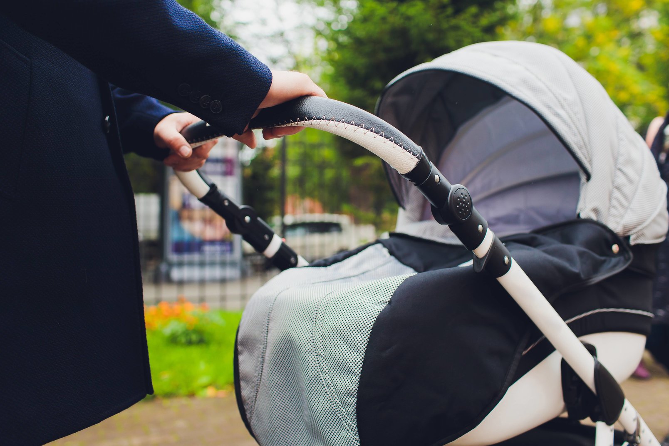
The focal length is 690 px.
[request] How far away from the viewer does the black leather handle grip sit in mm? No need to be exact.
[reply] 1050 millimeters
[request] What depth does the camera see the black plastic joint located at column 429, row 182 at in mm? No need to be exact.
[reply] 1094 millimeters
[request] Depth reading at the point at column 185, row 48 in mm? No need to be exact.
[reply] 973 millimeters
[request] What depth does the camera see the point at column 3, row 107 at in mm? No need to be exact.
[reply] 964 millimeters
[request] Is the point at column 254, row 364 more distant from the camera than 580 millimeters?
[reply] yes
[request] Find the real distance, not the image one, between the black plastic joint located at column 429, row 182 and the black leather handle grip located at column 330, row 122. In mm, please. No need to be exact.
[reply] 186 millimeters
[request] What distance separates the point at column 405, row 380 from the camera in mm? No need to be exact.
[reply] 1112 millimeters
